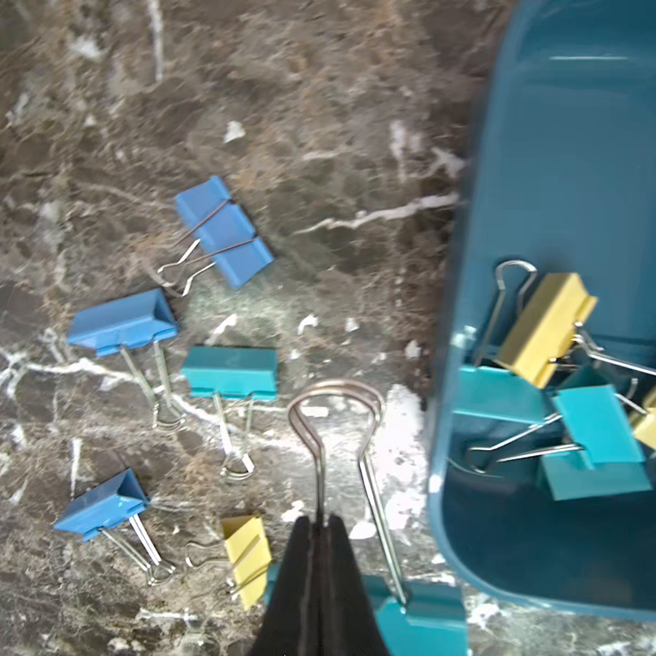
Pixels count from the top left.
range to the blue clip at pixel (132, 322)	19 centimeters
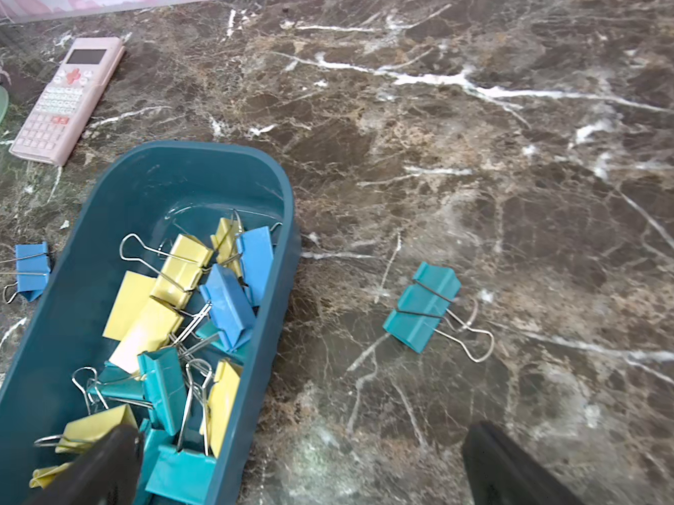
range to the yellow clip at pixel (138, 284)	27 centimeters
